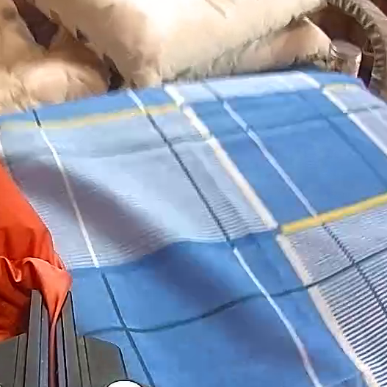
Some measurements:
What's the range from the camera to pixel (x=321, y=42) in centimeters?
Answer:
93.4 centimetres
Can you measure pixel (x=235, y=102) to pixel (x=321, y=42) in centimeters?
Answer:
59.4 centimetres
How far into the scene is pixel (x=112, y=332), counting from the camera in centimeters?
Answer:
23.5 centimetres
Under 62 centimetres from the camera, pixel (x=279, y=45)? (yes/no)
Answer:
No
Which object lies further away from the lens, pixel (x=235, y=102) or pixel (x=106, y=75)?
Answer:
Pixel (x=106, y=75)
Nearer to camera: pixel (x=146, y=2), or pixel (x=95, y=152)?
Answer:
Pixel (x=95, y=152)
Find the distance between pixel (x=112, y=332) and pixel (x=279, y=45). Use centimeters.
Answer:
76.7 centimetres
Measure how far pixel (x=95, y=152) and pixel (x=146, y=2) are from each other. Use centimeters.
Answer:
37.5 centimetres
